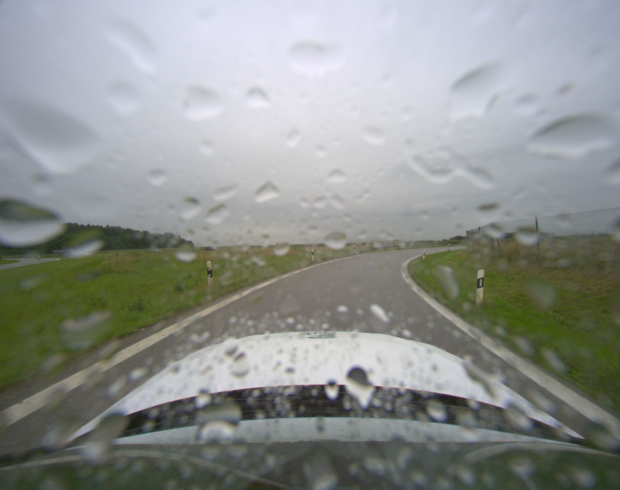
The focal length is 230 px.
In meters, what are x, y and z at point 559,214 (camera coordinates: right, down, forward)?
(7.74, -0.91, 7.32)

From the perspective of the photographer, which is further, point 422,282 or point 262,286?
point 422,282

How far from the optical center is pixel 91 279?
28.8ft

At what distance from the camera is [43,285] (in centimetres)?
818

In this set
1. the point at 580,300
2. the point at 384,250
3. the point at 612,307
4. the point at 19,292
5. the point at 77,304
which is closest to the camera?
the point at 612,307

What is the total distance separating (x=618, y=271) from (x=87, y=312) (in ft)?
42.5

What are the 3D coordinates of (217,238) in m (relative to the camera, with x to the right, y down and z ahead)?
(-2.99, -0.15, 7.17)

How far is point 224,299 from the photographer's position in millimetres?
6277

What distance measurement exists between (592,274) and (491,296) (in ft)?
7.96

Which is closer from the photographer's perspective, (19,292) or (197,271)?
(19,292)

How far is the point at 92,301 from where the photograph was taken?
6.22 m

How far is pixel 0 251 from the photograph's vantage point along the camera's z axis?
201 ft

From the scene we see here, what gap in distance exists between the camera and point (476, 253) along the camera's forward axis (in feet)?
46.4

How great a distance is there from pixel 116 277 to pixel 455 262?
1750 centimetres

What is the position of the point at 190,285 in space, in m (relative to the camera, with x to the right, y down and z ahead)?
(-4.70, 1.56, 8.83)

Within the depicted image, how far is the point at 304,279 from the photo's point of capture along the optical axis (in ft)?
31.2

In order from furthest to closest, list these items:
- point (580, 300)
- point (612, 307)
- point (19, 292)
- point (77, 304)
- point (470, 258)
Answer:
point (470, 258) > point (19, 292) > point (77, 304) > point (580, 300) > point (612, 307)

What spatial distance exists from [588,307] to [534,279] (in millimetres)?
2351

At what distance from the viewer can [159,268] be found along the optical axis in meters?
11.8

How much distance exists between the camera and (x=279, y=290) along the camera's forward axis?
290 inches

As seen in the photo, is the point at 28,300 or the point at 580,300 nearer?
the point at 580,300

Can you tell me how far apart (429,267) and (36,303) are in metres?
16.0

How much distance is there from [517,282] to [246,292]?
867 cm
